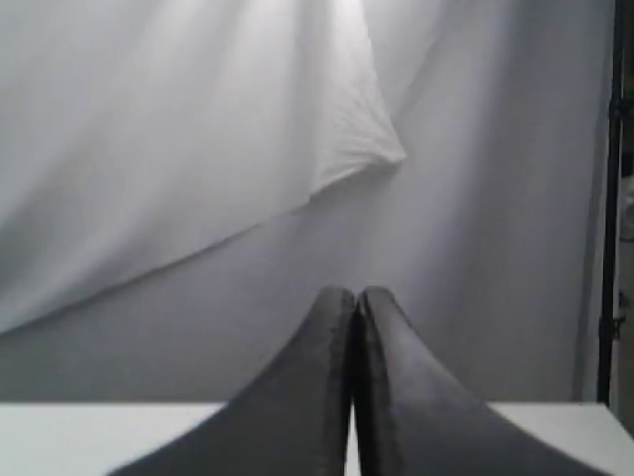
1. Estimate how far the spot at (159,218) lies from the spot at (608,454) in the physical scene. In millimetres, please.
The distance is about 881 millimetres.
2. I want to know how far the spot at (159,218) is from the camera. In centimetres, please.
Approximately 121.6 centimetres.
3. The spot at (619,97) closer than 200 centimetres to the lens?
yes
